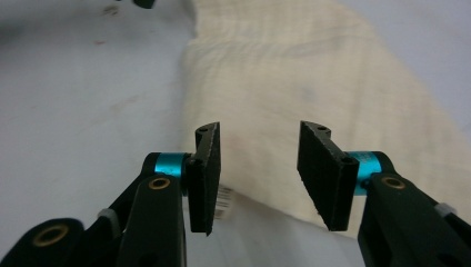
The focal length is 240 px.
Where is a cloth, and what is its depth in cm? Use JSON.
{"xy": [288, 60], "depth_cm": 21.4}
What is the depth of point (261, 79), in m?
0.20
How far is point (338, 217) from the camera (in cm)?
7.6
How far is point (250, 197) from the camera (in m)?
0.15
